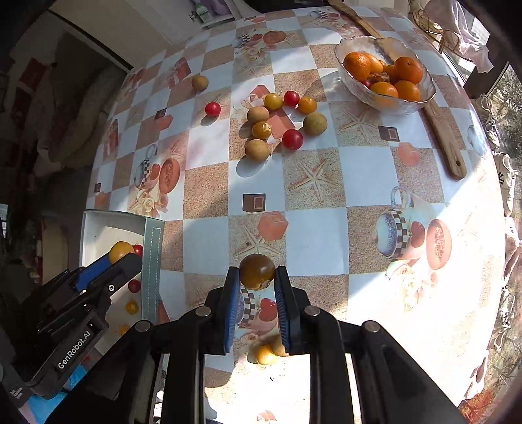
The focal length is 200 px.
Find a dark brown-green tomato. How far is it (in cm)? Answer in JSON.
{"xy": [257, 271], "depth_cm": 11.4}
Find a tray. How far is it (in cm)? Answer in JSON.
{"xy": [151, 247], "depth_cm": 22.8}
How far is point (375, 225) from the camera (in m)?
0.173
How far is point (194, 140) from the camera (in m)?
0.251
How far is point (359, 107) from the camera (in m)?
0.188
